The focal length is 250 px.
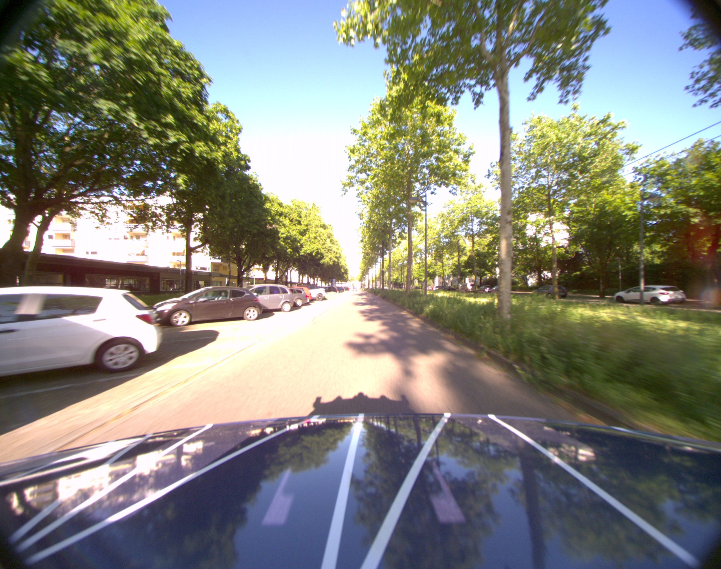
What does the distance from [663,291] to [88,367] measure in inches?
1187

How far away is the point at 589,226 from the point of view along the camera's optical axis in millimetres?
27876

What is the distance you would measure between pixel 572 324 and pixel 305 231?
3517cm

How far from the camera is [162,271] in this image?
100ft

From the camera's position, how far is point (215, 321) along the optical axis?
32.7 feet

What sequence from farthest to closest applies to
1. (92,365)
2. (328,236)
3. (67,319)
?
1. (328,236)
2. (67,319)
3. (92,365)

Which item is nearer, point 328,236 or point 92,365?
point 92,365

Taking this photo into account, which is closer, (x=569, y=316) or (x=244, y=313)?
(x=569, y=316)

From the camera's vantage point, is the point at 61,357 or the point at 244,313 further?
the point at 244,313

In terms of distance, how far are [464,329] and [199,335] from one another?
27.1ft

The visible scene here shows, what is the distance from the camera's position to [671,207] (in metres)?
17.2

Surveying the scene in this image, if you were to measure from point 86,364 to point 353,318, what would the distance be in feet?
31.0

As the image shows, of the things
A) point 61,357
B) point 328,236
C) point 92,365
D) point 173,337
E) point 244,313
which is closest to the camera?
point 61,357

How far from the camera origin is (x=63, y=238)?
156 feet

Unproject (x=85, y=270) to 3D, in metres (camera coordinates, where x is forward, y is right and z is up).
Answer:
(23.35, -25.52, 1.53)

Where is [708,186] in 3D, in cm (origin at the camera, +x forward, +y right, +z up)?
(1565, 2141, 622)

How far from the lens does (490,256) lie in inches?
1811

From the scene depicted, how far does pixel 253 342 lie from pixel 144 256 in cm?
5399

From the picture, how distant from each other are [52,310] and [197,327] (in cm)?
545

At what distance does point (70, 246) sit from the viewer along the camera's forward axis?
46.2 meters

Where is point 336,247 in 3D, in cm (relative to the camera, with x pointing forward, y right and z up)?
(5652, -561, 882)

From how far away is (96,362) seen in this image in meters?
4.28

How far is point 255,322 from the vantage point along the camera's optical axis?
1135 centimetres
